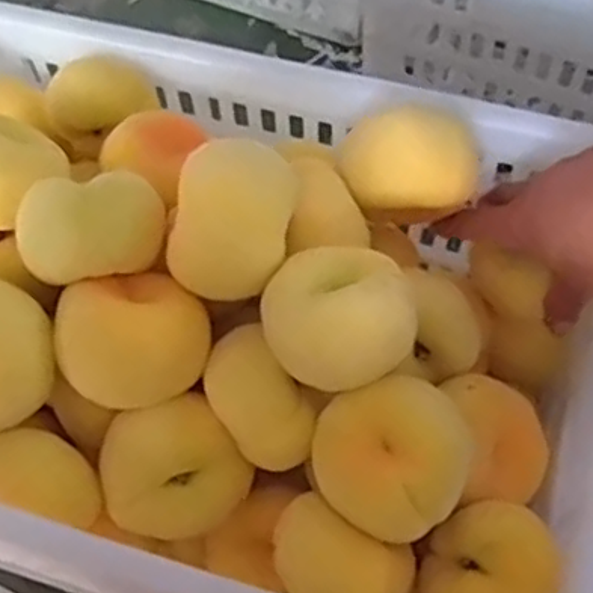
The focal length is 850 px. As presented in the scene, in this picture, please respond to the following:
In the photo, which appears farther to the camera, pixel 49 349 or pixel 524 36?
pixel 524 36

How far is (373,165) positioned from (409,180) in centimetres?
2.2

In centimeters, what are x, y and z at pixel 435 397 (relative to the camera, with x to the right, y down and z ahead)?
(7.0, 5.1, 42.8)

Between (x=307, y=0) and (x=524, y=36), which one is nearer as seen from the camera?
(x=524, y=36)

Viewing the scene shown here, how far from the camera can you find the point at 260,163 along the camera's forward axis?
0.44m

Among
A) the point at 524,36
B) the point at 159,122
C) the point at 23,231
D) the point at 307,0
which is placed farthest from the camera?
the point at 307,0

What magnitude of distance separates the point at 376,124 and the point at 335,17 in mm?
437

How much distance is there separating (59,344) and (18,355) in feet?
0.07

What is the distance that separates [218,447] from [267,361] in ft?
0.18

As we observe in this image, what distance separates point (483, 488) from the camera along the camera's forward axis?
0.44 metres

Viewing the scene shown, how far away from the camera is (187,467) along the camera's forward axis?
0.46 meters

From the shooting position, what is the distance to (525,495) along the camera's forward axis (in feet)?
1.48

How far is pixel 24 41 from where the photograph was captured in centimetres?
56.1

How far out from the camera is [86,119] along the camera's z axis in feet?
1.72

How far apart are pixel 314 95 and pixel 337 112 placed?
0.057 feet

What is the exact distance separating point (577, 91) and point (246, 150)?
39.1 centimetres

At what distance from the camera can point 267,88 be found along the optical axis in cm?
53.3

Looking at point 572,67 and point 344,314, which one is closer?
point 344,314

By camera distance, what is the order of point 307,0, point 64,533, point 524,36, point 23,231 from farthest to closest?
1. point 307,0
2. point 524,36
3. point 23,231
4. point 64,533

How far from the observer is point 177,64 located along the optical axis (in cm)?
54.1

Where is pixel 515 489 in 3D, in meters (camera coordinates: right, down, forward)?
(0.115, 0.102, 0.447)

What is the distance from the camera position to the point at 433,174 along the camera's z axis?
1.549 feet

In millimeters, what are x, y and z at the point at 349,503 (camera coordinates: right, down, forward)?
(26, 102, 419)
